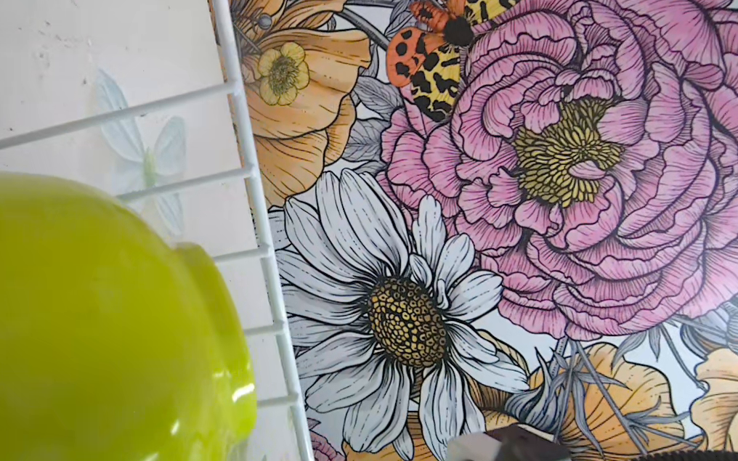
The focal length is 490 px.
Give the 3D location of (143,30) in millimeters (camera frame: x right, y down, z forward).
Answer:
(-154, -128, 303)

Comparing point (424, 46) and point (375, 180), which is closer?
point (424, 46)

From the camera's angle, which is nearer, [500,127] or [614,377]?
[500,127]

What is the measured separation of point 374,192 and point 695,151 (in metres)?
0.286

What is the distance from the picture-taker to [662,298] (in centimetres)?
54.4

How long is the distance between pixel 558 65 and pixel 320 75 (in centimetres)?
22.4

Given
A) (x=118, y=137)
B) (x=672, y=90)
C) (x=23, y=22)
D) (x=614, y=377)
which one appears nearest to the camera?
(x=23, y=22)

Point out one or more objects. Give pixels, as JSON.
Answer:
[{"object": "lime-green bowl", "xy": [55, 398]}]

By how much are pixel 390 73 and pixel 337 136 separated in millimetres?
80

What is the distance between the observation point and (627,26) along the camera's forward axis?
48.0 centimetres

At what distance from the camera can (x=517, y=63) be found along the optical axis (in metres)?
0.495

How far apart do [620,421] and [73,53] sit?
1.969 ft

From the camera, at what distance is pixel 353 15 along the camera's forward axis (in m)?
0.492

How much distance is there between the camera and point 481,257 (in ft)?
1.796

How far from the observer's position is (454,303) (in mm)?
563

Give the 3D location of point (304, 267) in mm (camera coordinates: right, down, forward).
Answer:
(-79, 39, 567)

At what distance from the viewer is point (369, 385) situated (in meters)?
0.597

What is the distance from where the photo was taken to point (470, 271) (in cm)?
55.2
